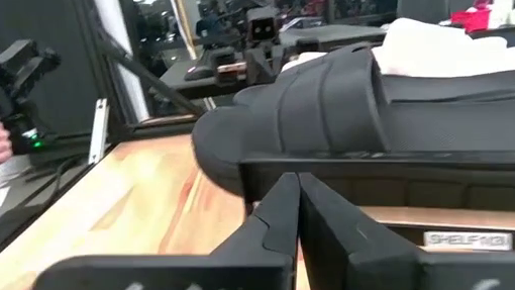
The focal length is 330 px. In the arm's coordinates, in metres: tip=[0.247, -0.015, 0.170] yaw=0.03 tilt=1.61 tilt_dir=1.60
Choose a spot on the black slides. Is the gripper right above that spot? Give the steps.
Black slides: at (343, 110)
Where the gripper would land: (305, 241)
Error right in the picture ≈ 0.026 m
Error up in the picture ≈ 0.054 m
Picture right, in the arm's axes = (cos(yaw), sin(yaw)) = (cos(0.03), sin(0.03)) = (1.000, 0.030)
Picture up, in the arm's axes = (-sin(yaw), cos(yaw)) = (-0.030, 1.000)
Move = error right × picture right + error up × picture up = 0.026 × (1.000, 0.030) + 0.054 × (-0.030, 1.000) = (0.024, 0.055) m
Goal = tip + move = (0.247, -0.015) + (0.024, 0.055) = (0.271, 0.040) m
Length of the move = √(0.024² + 0.055²) = 0.060 m
Lined up (within 0.02 m)? 0.060 ≥ 0.02, so no
